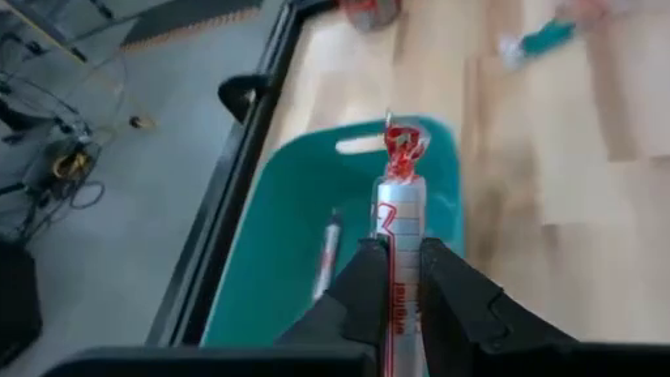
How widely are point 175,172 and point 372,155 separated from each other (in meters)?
1.985

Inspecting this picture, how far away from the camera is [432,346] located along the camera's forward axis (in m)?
0.086

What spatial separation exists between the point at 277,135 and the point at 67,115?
3.133 m

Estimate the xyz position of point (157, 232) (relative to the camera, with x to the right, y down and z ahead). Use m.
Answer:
(-0.792, 0.198, 1.940)

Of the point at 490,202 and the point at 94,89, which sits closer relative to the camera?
the point at 490,202

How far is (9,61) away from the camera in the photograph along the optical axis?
12.928 feet

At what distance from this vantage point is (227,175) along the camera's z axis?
434 mm

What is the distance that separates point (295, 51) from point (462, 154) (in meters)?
0.286

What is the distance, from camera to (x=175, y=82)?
264.1 cm

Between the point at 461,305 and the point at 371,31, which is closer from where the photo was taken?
the point at 461,305

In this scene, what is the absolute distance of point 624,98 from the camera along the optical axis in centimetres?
28.9

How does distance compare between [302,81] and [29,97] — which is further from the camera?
[29,97]

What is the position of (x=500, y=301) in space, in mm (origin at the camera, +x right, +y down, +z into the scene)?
(28, 19, 70)

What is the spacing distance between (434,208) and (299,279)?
0.376ft

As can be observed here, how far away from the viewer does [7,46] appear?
13.010ft

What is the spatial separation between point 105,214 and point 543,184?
2355 mm

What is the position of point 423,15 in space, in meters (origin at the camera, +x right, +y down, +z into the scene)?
(0.096, -0.187, 0.447)

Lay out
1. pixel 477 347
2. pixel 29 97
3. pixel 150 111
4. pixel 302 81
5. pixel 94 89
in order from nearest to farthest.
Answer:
pixel 477 347 < pixel 302 81 < pixel 150 111 < pixel 94 89 < pixel 29 97

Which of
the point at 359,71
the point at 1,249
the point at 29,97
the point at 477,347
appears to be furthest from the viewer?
the point at 29,97

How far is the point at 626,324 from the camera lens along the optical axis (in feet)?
0.729

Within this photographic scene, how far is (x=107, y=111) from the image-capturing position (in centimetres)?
288.9

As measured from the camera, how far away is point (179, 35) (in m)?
2.999

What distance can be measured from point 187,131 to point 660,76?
2.245 meters
